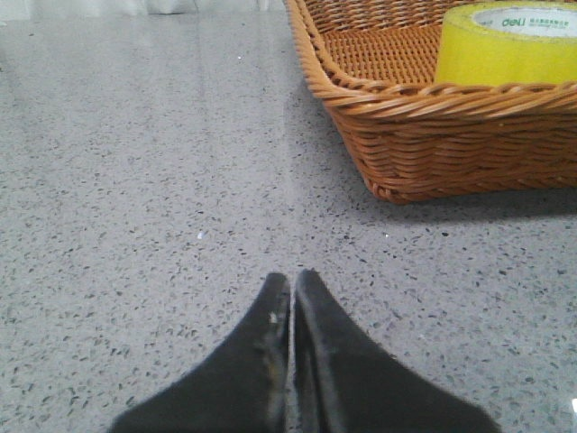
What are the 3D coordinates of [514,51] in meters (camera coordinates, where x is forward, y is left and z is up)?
(0.230, -0.115, 0.075)

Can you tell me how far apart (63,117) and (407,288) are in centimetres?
27.8

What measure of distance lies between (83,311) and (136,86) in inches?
9.96

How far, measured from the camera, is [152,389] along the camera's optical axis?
14.8 centimetres

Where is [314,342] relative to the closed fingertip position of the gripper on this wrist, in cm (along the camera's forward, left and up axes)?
(-3.9, -0.5, 0.8)

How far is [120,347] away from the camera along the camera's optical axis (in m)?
0.16

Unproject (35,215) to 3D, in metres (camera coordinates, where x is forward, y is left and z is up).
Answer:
(0.230, 0.130, -0.008)

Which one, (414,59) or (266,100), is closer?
(266,100)

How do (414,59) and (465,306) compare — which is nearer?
(465,306)

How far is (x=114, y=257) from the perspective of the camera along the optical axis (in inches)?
7.92

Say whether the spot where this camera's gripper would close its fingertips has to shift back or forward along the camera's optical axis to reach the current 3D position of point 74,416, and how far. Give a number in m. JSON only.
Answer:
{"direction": "forward", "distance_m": 0.025}

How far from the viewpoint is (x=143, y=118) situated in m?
0.32

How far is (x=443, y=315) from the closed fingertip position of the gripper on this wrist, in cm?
7.9

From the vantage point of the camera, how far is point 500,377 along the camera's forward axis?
14.7cm

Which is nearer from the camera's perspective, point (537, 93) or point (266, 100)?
point (537, 93)

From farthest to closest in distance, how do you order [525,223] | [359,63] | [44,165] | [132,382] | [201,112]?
[359,63] > [201,112] > [44,165] > [525,223] > [132,382]

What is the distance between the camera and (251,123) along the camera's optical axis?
1.021ft

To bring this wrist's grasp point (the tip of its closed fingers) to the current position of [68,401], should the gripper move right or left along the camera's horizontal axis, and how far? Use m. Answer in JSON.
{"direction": "left", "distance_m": 0.071}

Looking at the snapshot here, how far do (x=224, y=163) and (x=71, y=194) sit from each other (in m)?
0.09

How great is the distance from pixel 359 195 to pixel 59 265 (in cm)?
14.6

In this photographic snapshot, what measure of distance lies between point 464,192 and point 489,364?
9.2 cm

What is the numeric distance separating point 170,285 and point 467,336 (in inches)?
4.60

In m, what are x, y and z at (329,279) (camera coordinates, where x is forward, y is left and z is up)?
(0.186, -0.017, -0.034)

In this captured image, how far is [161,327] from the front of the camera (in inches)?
6.62

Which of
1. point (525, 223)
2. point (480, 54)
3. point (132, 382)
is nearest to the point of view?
point (132, 382)

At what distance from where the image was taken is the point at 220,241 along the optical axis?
0.683 ft

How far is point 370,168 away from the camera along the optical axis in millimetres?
213
